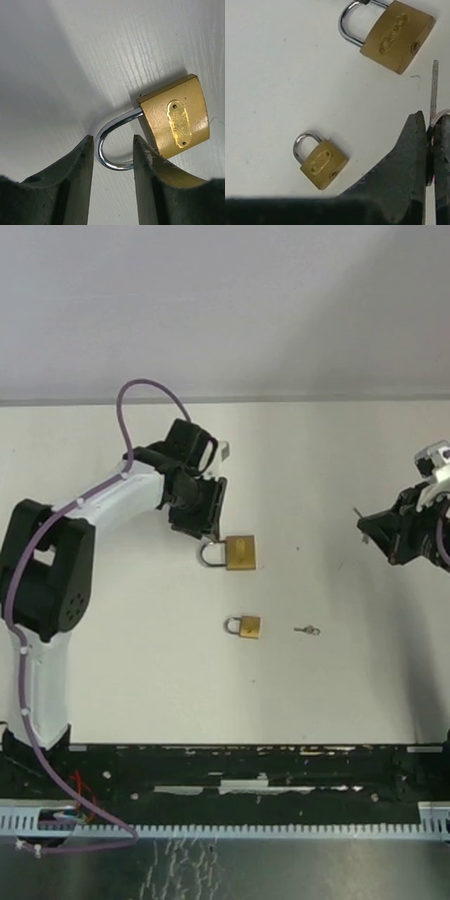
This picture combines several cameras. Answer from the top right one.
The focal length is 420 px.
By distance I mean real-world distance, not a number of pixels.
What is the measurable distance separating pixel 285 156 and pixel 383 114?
0.11 metres

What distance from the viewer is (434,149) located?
0.11 meters

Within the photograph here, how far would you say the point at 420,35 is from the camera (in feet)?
1.32

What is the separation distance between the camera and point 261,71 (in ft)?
1.62

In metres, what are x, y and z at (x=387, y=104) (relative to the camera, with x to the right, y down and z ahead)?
(0.049, -0.008, 0.407)

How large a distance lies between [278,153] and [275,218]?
41.6 cm

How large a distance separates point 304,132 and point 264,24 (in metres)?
0.15

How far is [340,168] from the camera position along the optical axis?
40.6 cm

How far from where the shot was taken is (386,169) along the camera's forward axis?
95 millimetres

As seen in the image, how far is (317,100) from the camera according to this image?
447mm

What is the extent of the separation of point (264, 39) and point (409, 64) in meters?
0.19

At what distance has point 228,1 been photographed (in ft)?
1.82

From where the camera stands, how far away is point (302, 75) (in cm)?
46.7

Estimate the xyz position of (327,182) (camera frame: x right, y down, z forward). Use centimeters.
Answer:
(-0.7, 6.4, 40.6)

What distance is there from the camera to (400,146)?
108 millimetres

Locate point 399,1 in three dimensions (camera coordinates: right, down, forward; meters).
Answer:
(0.063, -0.114, 0.423)

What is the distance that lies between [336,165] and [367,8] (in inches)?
6.80
